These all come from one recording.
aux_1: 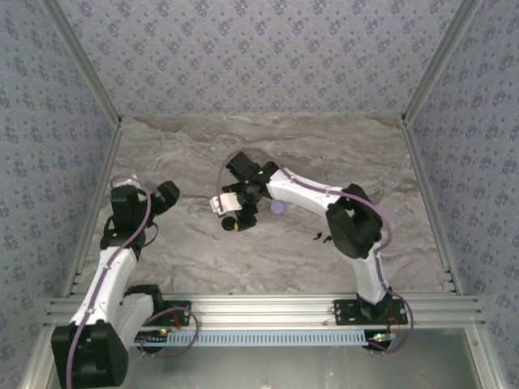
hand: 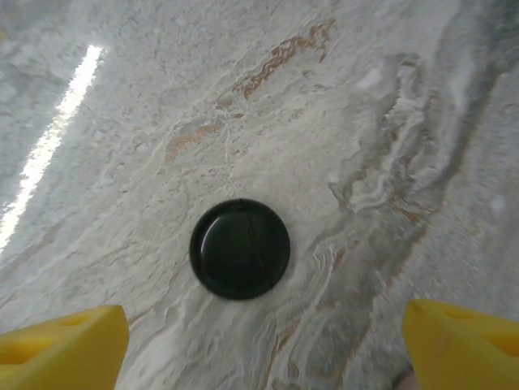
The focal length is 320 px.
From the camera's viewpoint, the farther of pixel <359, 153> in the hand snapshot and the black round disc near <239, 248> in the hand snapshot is pixel <359, 153> in the hand snapshot.
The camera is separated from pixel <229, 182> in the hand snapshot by 6.6 inches.
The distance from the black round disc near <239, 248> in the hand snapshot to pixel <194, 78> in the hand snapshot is 3.6 inches.
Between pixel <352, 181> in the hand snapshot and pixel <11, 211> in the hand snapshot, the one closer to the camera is pixel <11, 211> in the hand snapshot.
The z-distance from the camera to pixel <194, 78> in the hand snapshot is 6.5 inches.
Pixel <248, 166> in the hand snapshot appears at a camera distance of 6.7 inches.
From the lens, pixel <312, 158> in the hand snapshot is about 7.0 inches away.
